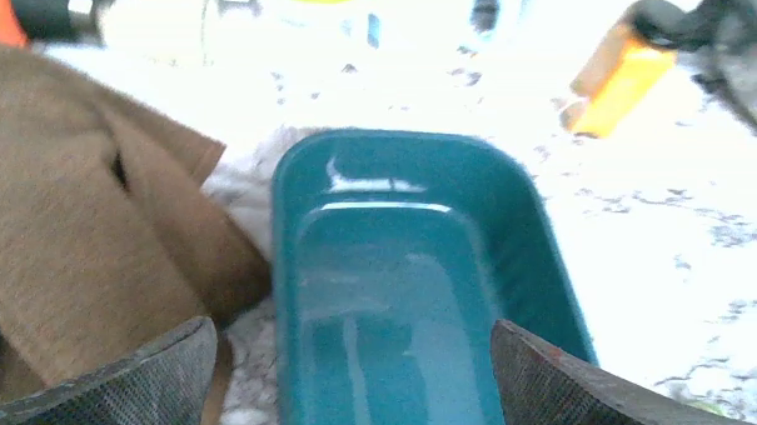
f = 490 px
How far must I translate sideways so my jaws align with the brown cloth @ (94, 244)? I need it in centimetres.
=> left: 10.1
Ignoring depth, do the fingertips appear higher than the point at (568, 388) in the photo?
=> yes
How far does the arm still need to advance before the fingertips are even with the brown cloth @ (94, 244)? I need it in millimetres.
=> 54
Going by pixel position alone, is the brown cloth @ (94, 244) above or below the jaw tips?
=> above
